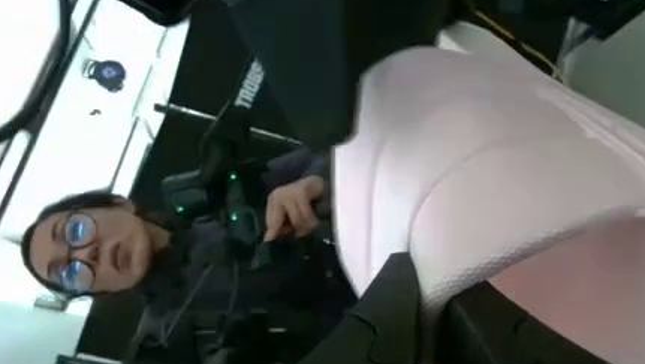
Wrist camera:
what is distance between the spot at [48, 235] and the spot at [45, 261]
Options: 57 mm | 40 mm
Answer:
40 mm
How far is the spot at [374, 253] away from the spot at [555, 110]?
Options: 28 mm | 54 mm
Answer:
54 mm
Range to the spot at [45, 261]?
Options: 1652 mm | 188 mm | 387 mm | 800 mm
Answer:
800 mm
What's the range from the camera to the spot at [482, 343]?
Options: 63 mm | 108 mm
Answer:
63 mm
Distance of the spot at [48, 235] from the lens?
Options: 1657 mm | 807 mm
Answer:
807 mm
